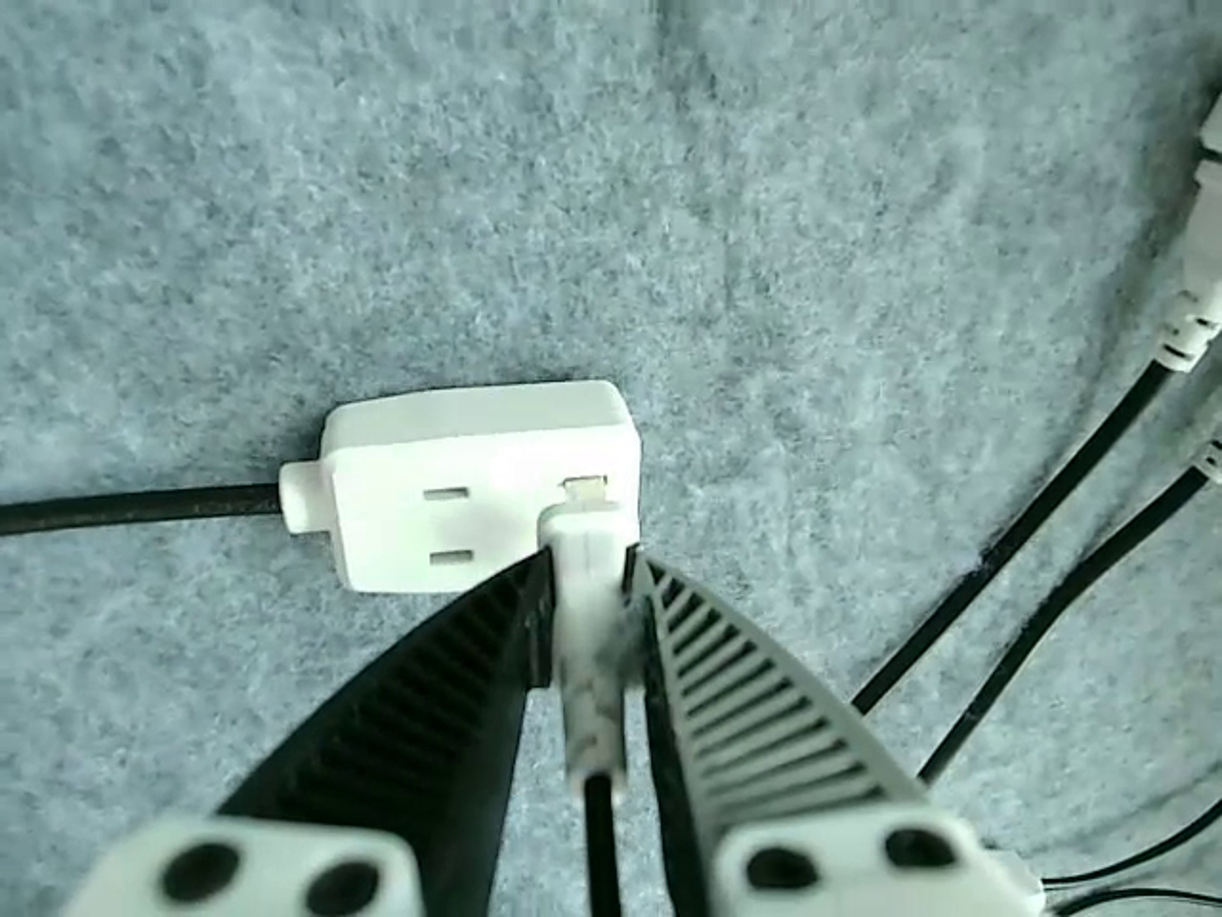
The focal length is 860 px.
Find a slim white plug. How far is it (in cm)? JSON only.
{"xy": [589, 660], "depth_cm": 12.1}
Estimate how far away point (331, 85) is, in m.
0.120
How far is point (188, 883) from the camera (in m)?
0.072
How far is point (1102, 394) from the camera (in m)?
0.192
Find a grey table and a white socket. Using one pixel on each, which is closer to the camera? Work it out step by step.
Grey table: at (860, 230), depth ≈ 15.4 cm
White socket: at (442, 449), depth ≈ 13.2 cm
Depths: 13.2 < 15.4
Closer: white socket
